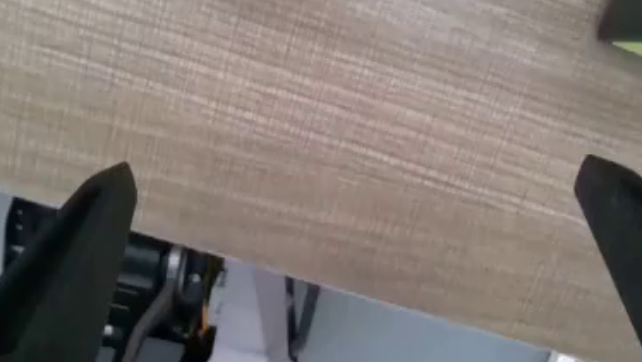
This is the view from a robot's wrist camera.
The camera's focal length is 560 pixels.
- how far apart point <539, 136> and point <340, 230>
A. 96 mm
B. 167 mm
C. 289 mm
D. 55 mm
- A.
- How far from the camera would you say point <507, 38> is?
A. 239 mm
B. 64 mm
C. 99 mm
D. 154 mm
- A.
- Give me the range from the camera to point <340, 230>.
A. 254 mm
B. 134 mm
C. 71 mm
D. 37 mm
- A.
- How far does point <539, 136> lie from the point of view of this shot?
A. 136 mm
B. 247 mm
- B.
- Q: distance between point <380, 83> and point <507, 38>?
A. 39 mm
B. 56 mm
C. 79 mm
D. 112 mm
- B.
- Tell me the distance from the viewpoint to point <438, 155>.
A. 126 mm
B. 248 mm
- B.
